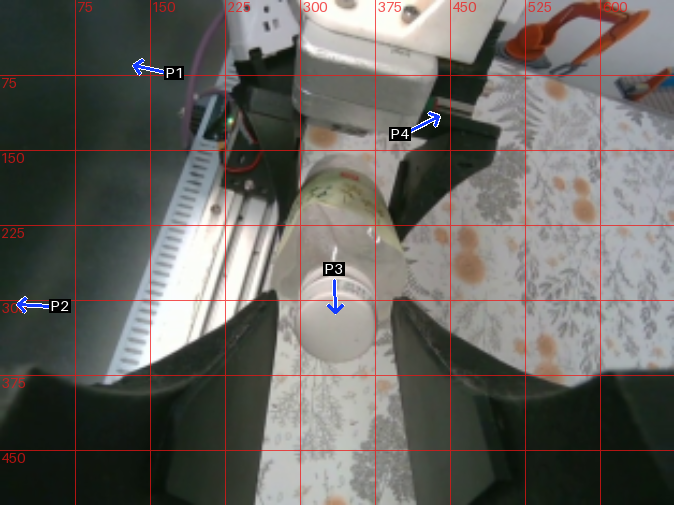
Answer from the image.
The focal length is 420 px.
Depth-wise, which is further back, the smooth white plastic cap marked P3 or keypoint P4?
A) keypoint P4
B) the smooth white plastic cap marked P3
A
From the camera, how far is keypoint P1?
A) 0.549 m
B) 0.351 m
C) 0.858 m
A
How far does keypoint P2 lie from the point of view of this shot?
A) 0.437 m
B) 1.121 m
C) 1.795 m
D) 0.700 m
A
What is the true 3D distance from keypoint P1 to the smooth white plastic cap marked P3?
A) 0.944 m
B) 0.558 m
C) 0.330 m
B
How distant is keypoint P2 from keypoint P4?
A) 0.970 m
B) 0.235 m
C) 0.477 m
C
